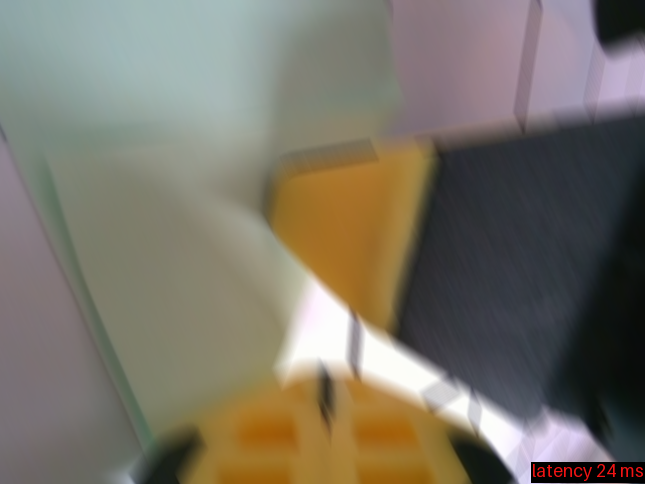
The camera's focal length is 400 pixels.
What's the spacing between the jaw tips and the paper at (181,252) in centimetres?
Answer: 4.6
